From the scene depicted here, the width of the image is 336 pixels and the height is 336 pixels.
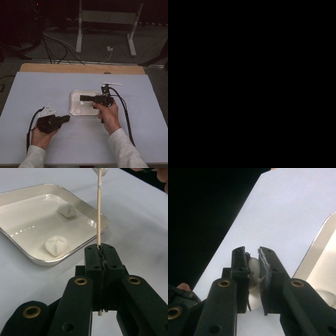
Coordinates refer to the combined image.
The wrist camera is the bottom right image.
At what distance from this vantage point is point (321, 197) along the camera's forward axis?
26.5 centimetres

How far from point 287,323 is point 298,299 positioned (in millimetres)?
18

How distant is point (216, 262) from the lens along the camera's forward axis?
0.458 m

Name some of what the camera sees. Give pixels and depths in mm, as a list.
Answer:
- white dough ball [254,268]: 101 mm

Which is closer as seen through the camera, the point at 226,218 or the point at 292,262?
the point at 292,262

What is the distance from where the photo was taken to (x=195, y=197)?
3.065ft

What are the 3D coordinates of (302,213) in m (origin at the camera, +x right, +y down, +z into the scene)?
(0.089, -0.069, 0.280)

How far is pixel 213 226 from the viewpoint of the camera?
1.019 meters

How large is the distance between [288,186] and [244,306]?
1.092 ft

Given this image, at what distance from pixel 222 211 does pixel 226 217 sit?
48 millimetres

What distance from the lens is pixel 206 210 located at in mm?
977

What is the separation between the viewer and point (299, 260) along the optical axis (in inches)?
9.37

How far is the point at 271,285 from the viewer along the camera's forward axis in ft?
0.273

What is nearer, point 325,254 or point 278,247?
point 325,254

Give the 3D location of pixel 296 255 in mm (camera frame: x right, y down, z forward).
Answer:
(69, 6, 246)

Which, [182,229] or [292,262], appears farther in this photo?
[182,229]

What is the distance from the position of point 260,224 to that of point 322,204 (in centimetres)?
14.5

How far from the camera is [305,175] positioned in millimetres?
325
